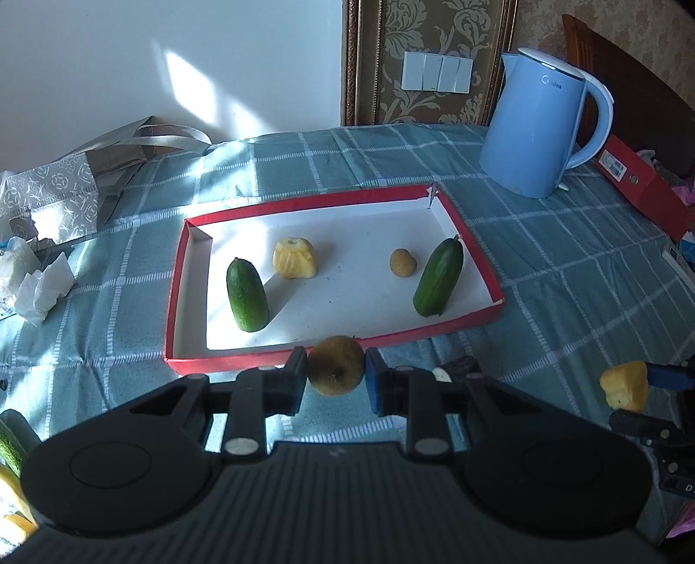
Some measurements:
From the camera's viewpoint, is the point at (142,406) closer in than the point at (378,34)? Yes or no? -> Yes.
The point at (497,43) is less than 20 centimetres from camera, true? Yes or no? -> No.
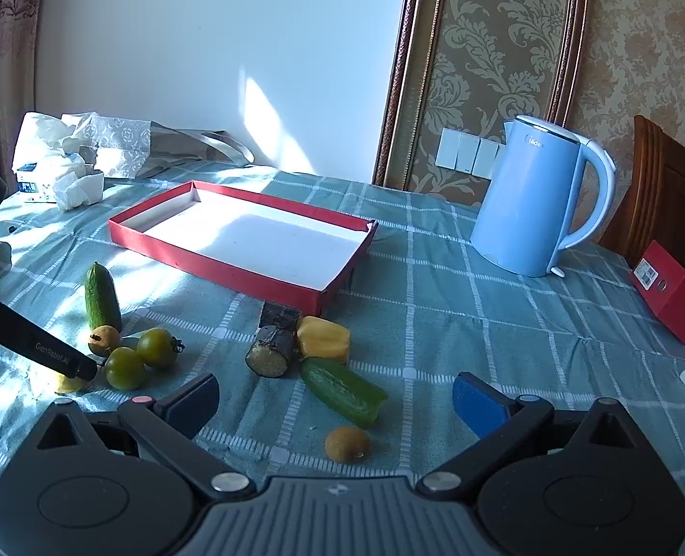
From the camera's viewpoint, is the point at (266,384) closer in than the point at (100,199)? Yes or no? -> Yes.
The point at (487,31) is less than 50 centimetres from camera, true? Yes or no? -> No.
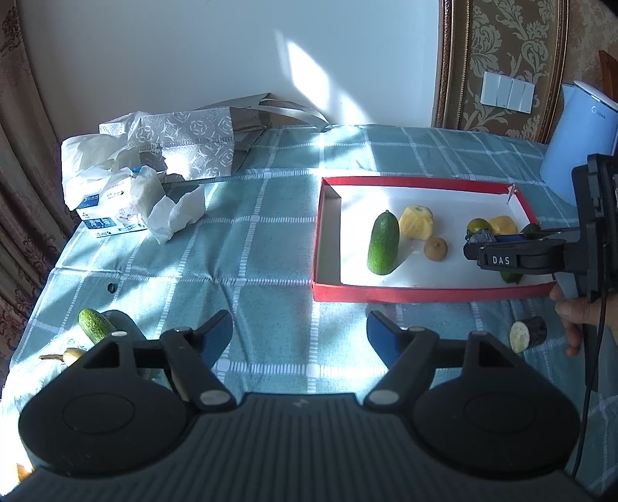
From the camera's viewpoint, is the point at (193,284) closer in than the point at (329,135)? Yes or no? -> Yes.
The point at (345,357) is less than 10 centimetres from camera, true? Yes or no? -> No.
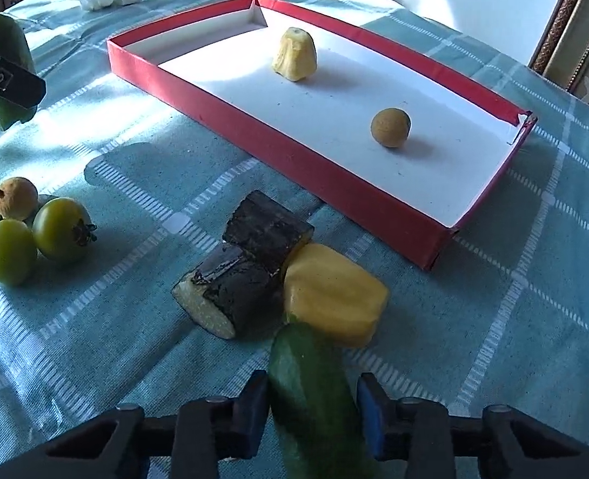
From the camera's viewpoint, is the point at (559,390) closer in than the point at (554,144)? Yes or no? -> Yes.
The point at (7,373) is less than 40 centimetres from camera, true? Yes or no? -> Yes.
